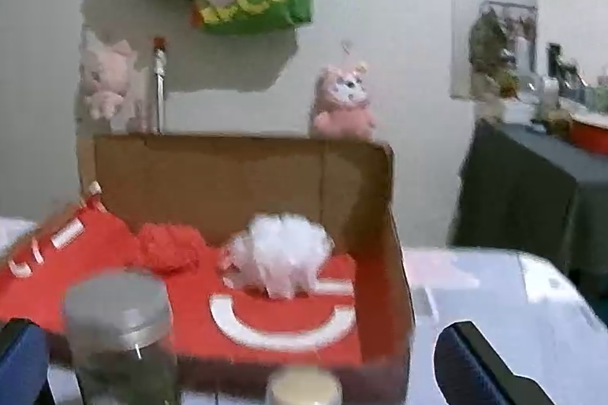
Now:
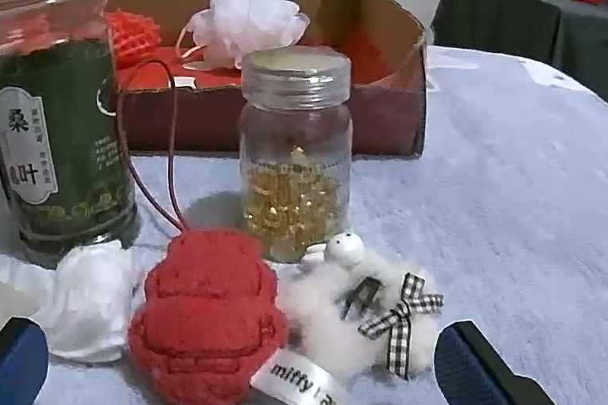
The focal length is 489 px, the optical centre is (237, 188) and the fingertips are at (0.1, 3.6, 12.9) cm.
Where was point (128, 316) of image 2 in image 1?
out of view
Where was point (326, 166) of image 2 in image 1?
out of view
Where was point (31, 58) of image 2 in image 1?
[121, 379]
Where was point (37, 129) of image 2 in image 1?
out of view
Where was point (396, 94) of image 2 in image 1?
[385, 373]
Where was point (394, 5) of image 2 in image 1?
[401, 268]
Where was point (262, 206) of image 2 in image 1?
out of view
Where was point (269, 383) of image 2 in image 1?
out of view
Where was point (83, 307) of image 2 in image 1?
out of view
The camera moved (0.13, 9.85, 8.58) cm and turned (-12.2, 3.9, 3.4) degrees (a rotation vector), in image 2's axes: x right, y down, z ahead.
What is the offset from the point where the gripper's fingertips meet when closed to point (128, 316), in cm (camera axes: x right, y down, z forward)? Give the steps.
Same point in image 1: out of view, so can't triangulate
Depth ≈ 15.2 cm
Right of the camera ≈ -3.5 cm
Down from the camera ≈ 4.2 cm
From the fingertips = (right, down, depth) - fingertips = (-3.5, 4.2, 15.2) - (0.1, 3.6, 12.9) = (-3.6, 0.6, 2.3) cm
Would closing now pinch that exact spot? no
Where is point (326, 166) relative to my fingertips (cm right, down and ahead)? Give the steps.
Same point in image 1: out of view, so can't triangulate
Depth ≈ 17.8 cm
Right of the camera = (x - centre x) × depth / focal length = (326 - 237) × 17.8 / 489 = 3.2 cm
Down from the camera = (y - centre y) × depth / focal length = (166 - 188) × 17.8 / 489 = -0.8 cm
From the fingertips = (right, down, depth) - fingertips = (3.2, -0.8, 17.8) - (0.1, 3.6, 12.9) = (3.1, -4.4, 4.9) cm
Would closing now pinch that exact spot? no
